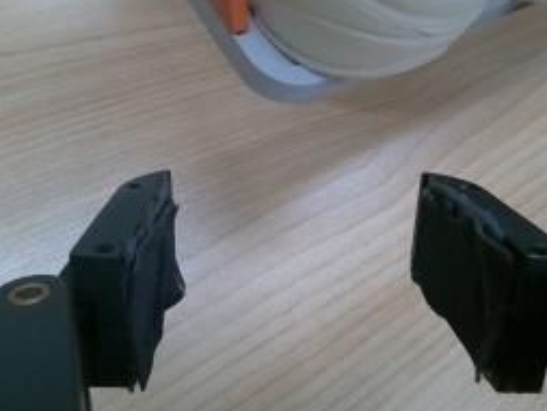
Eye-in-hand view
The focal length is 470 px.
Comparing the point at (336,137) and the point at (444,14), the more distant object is the point at (336,137).
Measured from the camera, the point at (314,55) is 173 millimetres away.
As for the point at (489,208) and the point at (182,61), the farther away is the point at (182,61).
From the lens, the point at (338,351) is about 157 millimetres away.
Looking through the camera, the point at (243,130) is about 176 millimetres away.
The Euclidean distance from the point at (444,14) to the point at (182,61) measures 94 millimetres.
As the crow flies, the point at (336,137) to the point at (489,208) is 106 millimetres.
